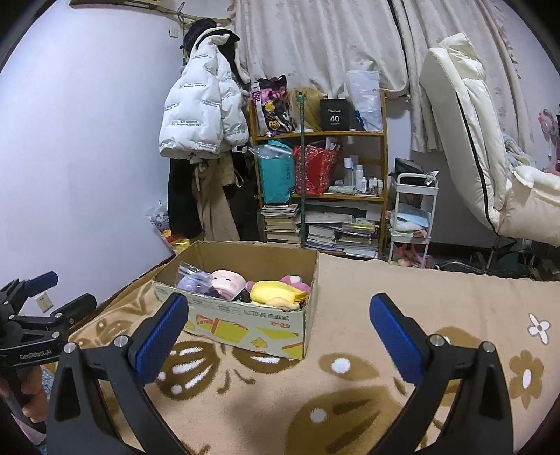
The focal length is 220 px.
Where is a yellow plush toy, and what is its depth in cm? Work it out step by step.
Position in the image: (279, 294)
Edges: (251, 289), (305, 300)
Size in pixels = sqrt((305 - 251)^2 + (300 - 289)^2) = 55 px
Actual size: about 7.0 cm
Distance from the camera = focal length * actual size / size in pixels = 220 * 7.0 / 55 = 28.0 cm
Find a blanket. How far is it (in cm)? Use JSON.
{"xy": [228, 400], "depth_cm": 22.0}
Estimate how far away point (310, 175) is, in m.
1.052
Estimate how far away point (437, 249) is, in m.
1.166
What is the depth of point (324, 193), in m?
1.084
